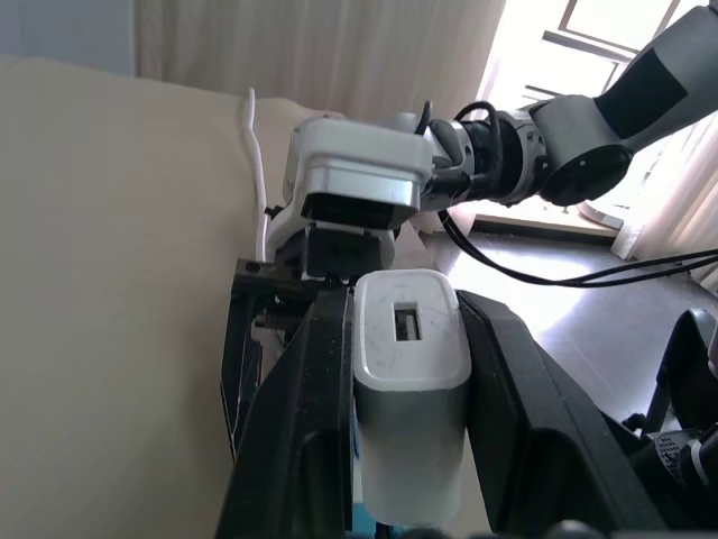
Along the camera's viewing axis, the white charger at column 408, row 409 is 80mm out.
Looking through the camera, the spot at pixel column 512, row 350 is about 72mm away.
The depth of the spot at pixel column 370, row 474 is 93mm.
